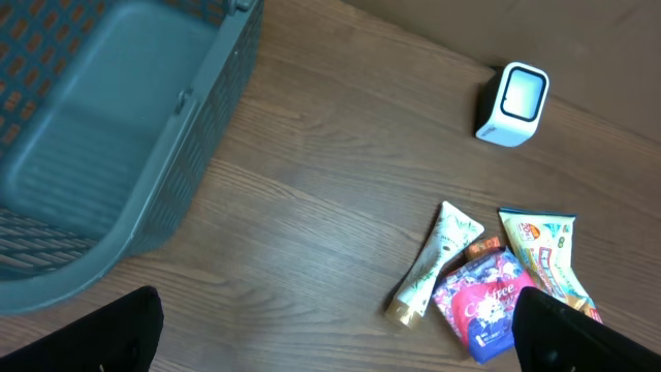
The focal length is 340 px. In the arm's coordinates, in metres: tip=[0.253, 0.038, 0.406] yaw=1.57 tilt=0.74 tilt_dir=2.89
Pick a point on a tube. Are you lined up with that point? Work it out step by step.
Tube: at (434, 257)
Going straight down, the gripper lands at: (265, 280)
Error right in the picture ~ 0.247 m
Error up in the picture ~ 0.035 m
Picture right, in the arm's axes = (cos(yaw), sin(yaw)) = (cos(1.57), sin(1.57)) = (0.001, 1.000)
Picture up, in the arm's axes = (-sin(yaw), cos(yaw)) = (-1.000, 0.001)
Move = error right * picture right + error up * picture up = 0.247 * (0.001, 1.000) + 0.035 * (-1.000, 0.001) = (-0.035, 0.247) m
New position = tip + move = (0.253, 0.038) + (-0.035, 0.247) = (0.218, 0.285) m
Distance to move = sqrt((-0.035)**2 + 0.247**2) = 0.249 m
Lined up (within 0.02 m)? 0.249 >= 0.02, so no
